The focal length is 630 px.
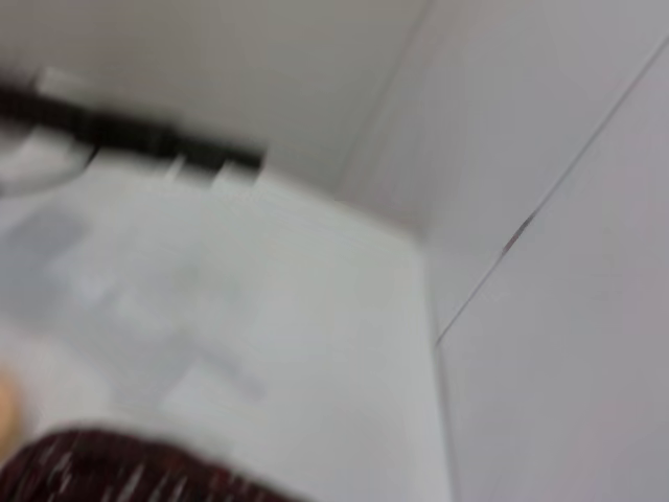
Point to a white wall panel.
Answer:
(564, 346)

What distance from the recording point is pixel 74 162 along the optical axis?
2.106ft

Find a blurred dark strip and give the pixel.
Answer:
(127, 137)
